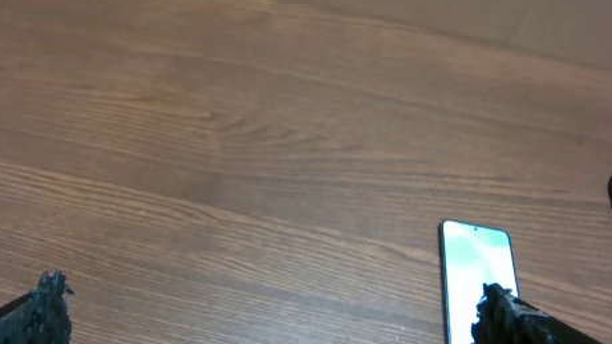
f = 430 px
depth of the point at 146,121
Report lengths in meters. Approximately 0.484 metres.
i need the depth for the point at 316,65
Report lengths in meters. Approximately 0.584 metres.
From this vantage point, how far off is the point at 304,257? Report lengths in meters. Approximately 0.431 metres.
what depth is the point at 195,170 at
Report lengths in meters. Approximately 0.461 metres.
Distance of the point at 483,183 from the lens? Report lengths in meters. Approximately 0.523 metres.
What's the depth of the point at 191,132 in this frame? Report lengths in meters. Approximately 0.487 metres.
